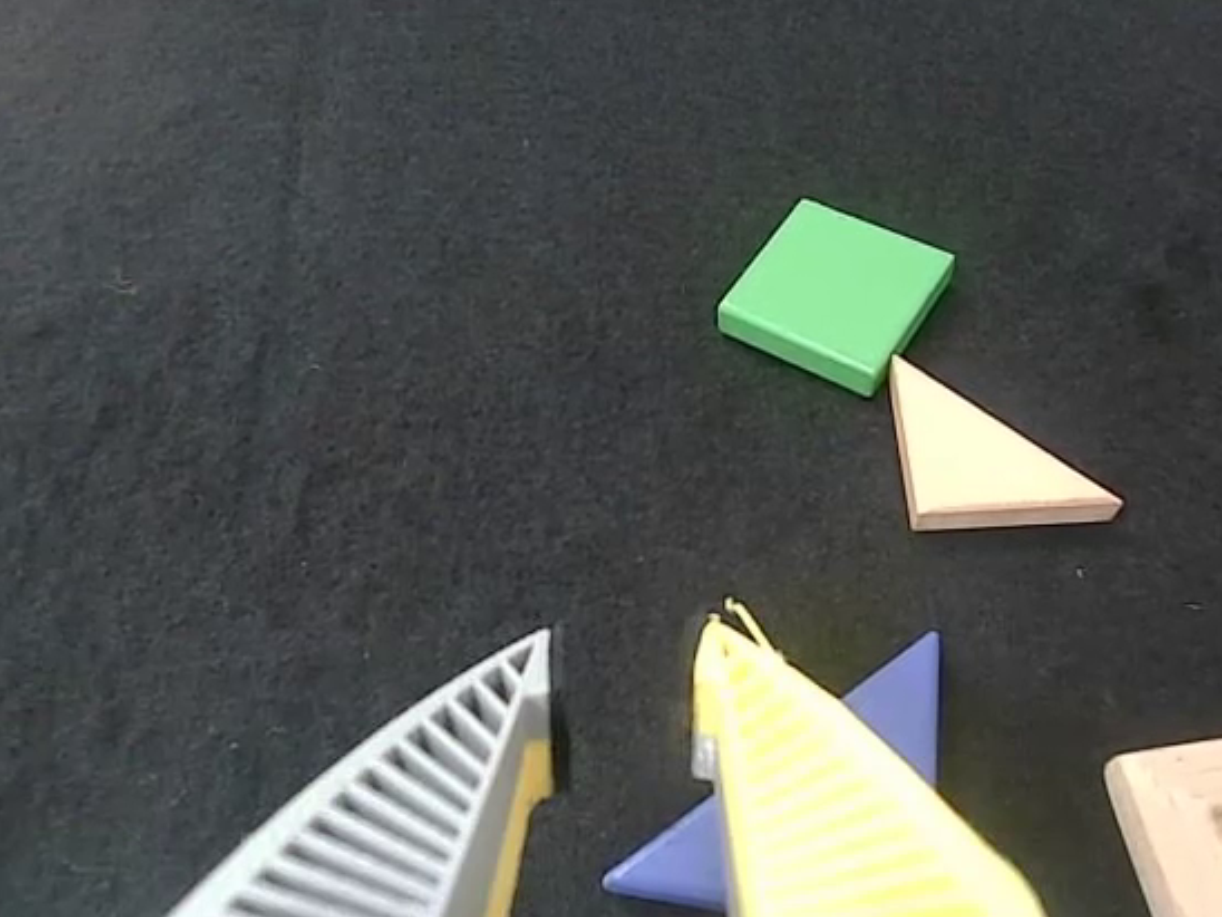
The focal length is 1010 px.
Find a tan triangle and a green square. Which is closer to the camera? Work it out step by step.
Tan triangle: pixel (988, 465), depth ≈ 18.0 cm
Green square: pixel (835, 297), depth ≈ 20.2 cm
Depths: 18.0 < 20.2
Closer to the camera: tan triangle
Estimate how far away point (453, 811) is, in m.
0.092
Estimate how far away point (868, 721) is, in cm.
15.6
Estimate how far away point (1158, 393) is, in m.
0.191
